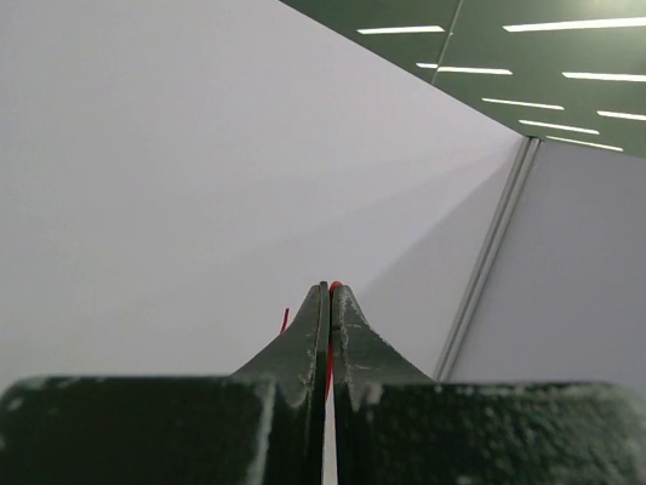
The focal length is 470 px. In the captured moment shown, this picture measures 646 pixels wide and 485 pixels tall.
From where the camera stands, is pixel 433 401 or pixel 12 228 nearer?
pixel 433 401

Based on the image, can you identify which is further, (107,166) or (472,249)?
(472,249)

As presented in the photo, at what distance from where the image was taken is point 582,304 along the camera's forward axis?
34.11 inches

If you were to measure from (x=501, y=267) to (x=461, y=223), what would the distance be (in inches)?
5.91

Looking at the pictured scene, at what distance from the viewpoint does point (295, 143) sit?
70.1cm

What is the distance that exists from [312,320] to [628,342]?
0.88 metres

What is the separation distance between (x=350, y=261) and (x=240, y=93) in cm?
34.5

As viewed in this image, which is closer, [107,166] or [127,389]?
[127,389]

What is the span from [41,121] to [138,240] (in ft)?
0.58

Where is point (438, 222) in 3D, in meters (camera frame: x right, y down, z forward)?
(0.227, -0.039, 0.925)

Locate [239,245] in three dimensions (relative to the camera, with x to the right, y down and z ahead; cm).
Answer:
(-12.4, 0.4, 70.6)

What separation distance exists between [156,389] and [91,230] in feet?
2.03

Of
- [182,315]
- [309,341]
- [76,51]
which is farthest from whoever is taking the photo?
[182,315]

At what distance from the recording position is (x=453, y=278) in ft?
3.30

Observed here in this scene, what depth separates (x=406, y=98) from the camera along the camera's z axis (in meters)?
0.79

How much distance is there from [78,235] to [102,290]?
3.15 inches

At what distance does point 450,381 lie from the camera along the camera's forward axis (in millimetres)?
1072

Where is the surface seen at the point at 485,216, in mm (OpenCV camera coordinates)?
(346, -56, 999)

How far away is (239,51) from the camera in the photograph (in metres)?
0.61

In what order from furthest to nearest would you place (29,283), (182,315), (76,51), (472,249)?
(472,249) > (182,315) > (29,283) > (76,51)

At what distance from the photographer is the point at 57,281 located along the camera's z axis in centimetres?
58.8

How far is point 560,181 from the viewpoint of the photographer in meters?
0.94

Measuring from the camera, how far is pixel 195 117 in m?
0.61
